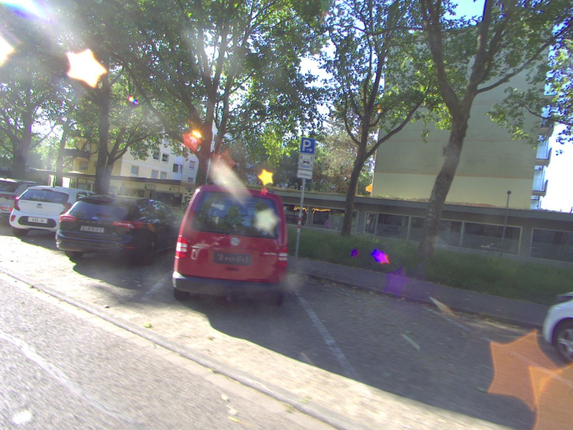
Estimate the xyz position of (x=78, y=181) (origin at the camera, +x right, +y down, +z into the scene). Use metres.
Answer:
(-31.93, -4.89, 56.83)

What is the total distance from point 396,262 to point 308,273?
376 cm

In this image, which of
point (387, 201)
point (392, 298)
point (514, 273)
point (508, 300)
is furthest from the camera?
point (387, 201)

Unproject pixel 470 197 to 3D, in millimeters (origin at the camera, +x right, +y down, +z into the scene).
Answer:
(14447, -1310, 26925)

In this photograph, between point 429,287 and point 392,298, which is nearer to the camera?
point 392,298

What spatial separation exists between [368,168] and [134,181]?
29.6 m

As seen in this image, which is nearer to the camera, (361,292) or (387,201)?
(361,292)

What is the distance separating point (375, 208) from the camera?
95.3 ft

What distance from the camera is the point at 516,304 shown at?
7.65 m

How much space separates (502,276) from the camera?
10.2 meters

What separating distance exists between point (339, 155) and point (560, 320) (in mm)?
42341

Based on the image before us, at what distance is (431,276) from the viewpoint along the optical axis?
377 inches

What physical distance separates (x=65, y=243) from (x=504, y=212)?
78.5 ft

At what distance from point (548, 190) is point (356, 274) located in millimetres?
29910

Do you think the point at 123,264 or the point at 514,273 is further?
the point at 514,273

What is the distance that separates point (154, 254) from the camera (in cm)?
847

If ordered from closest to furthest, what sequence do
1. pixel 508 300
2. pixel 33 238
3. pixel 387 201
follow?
pixel 508 300
pixel 33 238
pixel 387 201

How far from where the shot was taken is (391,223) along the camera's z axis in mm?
33674

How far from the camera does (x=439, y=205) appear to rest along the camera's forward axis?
39.7 ft

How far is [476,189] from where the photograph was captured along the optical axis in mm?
26709

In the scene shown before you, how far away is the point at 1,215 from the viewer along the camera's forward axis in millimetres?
11368

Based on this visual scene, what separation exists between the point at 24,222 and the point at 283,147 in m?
20.2

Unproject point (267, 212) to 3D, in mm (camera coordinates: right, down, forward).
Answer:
(-397, -48, 7647)
